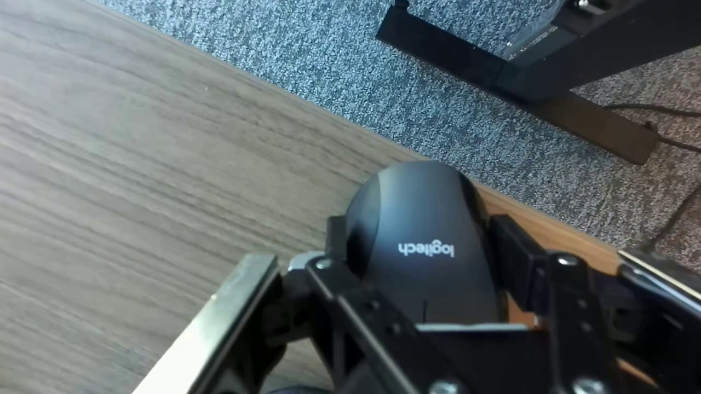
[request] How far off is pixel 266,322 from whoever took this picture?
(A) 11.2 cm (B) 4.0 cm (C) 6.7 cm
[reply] (A) 11.2 cm
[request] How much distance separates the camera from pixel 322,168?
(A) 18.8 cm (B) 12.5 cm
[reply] (A) 18.8 cm
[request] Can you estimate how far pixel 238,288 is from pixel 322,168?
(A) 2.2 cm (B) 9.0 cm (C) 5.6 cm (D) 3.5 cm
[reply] (B) 9.0 cm
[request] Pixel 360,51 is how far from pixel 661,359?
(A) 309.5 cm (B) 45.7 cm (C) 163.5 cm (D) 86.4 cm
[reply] (D) 86.4 cm
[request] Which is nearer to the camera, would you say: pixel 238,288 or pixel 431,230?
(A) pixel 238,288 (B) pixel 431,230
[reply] (A) pixel 238,288
